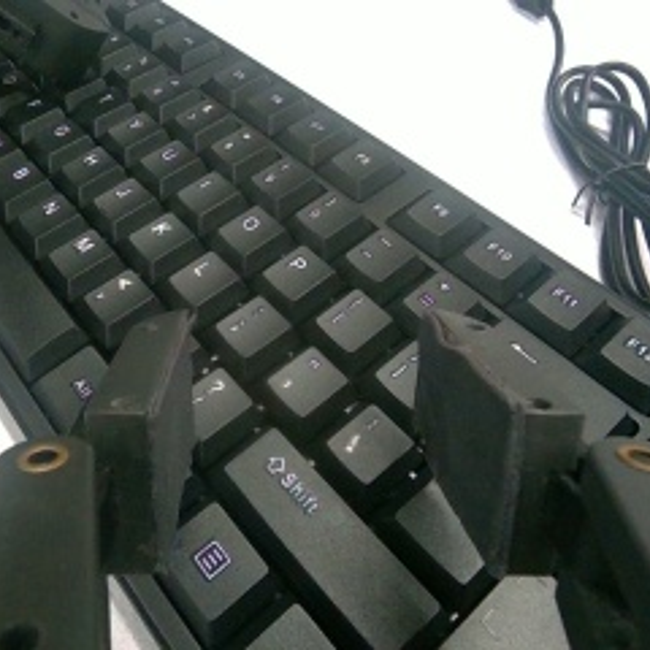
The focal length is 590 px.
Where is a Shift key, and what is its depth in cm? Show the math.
Location: (361, 589)
Edge pixels: (295, 584), (361, 523)
Size in pixels = √((361 - 295)² + (584 - 523)²) = 90 px
Real size ≈ 1.7 cm
Depth = focal length · real size / size in pixels = 590 · 1.7 / 90 = 11.1 cm
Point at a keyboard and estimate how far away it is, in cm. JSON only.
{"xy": [112, 199], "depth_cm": 16.4}
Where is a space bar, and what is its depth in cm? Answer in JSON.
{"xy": [33, 329], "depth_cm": 14.3}
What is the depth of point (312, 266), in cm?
14.6
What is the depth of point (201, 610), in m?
0.105
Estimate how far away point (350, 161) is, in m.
0.167
